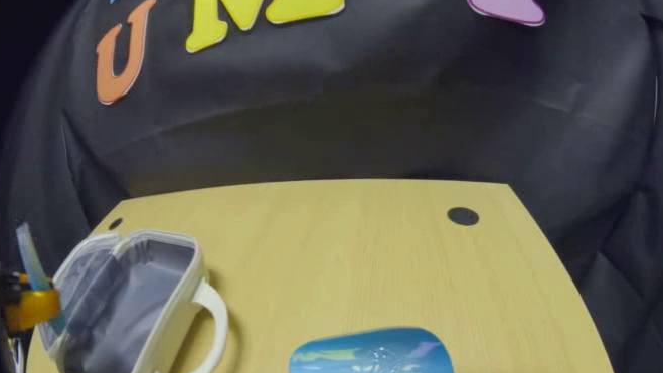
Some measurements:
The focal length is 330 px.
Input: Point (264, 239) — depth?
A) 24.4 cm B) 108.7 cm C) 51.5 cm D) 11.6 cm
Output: C
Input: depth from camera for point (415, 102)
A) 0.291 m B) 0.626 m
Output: B
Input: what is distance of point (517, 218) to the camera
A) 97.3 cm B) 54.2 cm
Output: B
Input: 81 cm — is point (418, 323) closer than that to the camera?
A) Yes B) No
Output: A
